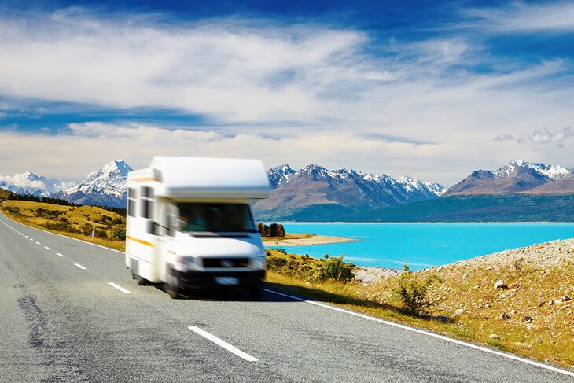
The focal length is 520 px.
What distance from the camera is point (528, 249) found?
86.8 feet

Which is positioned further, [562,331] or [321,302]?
[562,331]

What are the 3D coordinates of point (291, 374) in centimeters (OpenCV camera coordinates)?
(5, 226, 636)

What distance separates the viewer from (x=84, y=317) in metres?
10.1

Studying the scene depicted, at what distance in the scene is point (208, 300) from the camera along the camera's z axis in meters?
12.8

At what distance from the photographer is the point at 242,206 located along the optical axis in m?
13.7

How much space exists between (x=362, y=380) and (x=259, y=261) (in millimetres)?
6603

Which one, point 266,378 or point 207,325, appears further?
point 207,325

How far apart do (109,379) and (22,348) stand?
2333 millimetres

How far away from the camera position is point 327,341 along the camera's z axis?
8398 millimetres

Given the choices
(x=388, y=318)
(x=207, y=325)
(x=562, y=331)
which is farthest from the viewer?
(x=562, y=331)

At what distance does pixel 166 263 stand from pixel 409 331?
6137 millimetres

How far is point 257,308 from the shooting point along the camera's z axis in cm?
1159

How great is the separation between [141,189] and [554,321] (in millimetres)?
14054

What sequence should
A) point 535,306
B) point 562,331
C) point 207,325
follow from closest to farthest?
point 207,325 → point 562,331 → point 535,306

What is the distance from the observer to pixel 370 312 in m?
12.0

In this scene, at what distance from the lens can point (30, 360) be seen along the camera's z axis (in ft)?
22.7

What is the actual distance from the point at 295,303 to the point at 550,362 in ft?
19.6

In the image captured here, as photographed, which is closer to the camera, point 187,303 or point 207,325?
point 207,325

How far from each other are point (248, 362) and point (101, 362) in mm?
1948

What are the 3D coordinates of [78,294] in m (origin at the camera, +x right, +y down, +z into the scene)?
(-5.34, 2.63, 13.20)

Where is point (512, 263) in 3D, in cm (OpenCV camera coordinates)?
(1044, 332, 2394)

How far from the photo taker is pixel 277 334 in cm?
881
